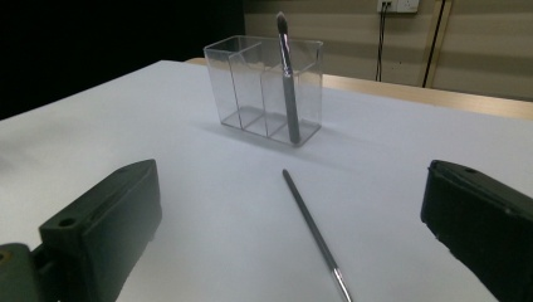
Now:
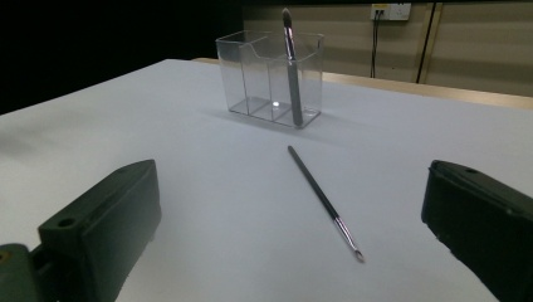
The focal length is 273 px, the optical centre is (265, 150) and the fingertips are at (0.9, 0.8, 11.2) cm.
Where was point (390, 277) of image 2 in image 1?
out of view
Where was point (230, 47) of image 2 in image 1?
[219, 56]
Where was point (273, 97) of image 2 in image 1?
[267, 111]
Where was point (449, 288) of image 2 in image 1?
out of view
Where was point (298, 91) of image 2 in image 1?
[295, 106]
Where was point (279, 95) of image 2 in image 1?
[274, 109]
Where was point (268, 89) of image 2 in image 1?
[261, 103]
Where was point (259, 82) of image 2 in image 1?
[252, 94]
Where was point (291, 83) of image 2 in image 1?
[286, 98]
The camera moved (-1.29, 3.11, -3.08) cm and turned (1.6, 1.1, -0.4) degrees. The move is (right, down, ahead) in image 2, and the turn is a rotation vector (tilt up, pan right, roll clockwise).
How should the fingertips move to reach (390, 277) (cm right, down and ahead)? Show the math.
Same point in image 1: out of view, so can't triangulate
Depth by eye ≈ 17.2 cm
Right of the camera = (x − centre x) × depth ÷ focal length = (390 − 265) × 17.2 ÷ 273 = 7.9 cm
Down from the camera = (y − centre y) × depth ÷ focal length = (277 − 150) × 17.2 ÷ 273 = 8.0 cm
From the fingertips = (right, down, depth) − fingertips = (7.9, 8.0, 17.2) − (0.9, 0.8, 11.2) = (7.0, 7.2, 6.0) cm
Would closing now pinch that exact spot? no
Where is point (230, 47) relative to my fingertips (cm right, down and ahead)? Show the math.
Same point in image 1: (219, 56)
Lens distortion: small
Without the rotation = (219, 56) rotated by (-1.6, -1.1, 0.4) degrees = (215, 64)
Shift in y = 64 − 47 = 17 px
Pixels from centre = 64 − 150 = -86 px
Depth = (focal length × move down − pixels from centre × move ahead) ÷ shift = (273 × 3.11 − (-86) × (-3.08)) ÷ 17 = (849.03 − 264.88) ÷ 17 = 584.15 ÷ 17 = 34.4 cm
Right of the camera = (x − centre x) × depth ÷ focal length = (230 − 265) × 34.4 ÷ 273 = -4.4 cm
Down from the camera = (y − centre y) × depth ÷ focal length = (47 − 150) × 34.4 ÷ 273 = -13.0 cm
From the fingertips = (right, down, depth) − fingertips = (-4.4, -13.0, 34.4) − (0.9, 0.8, 11.2) = (-5.3, -13.8, 23.2) cm
Would closing now pinch that exact spot? no
